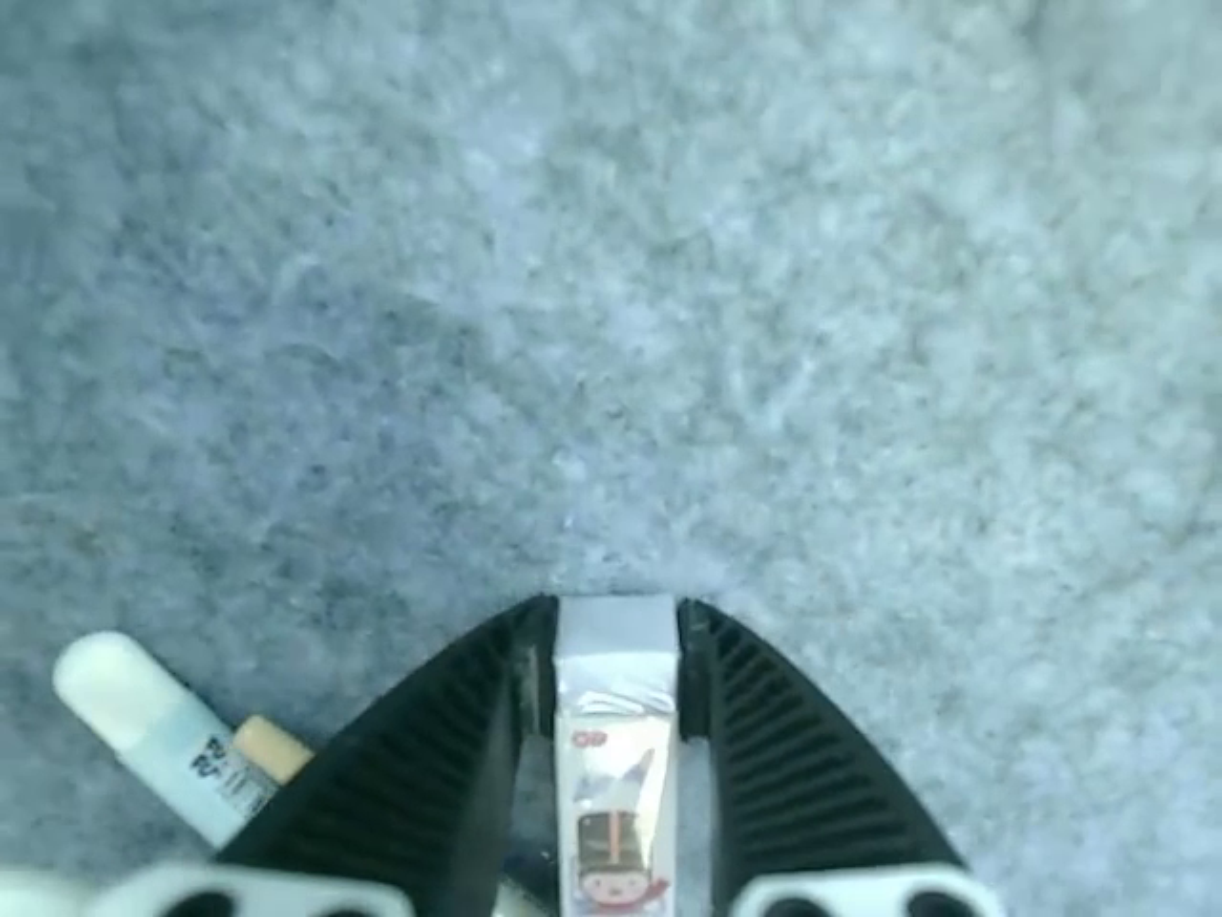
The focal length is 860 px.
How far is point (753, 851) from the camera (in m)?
0.08
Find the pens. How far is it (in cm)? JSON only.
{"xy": [149, 723], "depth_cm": 11.9}
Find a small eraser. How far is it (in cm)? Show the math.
Position in the image: (615, 723)
Edge pixels: (554, 755), (676, 755)
Size in the image = 676 - 554 = 122 px
Real size: about 1.6 cm
Depth = focal length * real size / size in the image = 860 * 1.6 / 122 = 11.3 cm
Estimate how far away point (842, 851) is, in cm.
8.2
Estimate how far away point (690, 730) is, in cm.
11.2
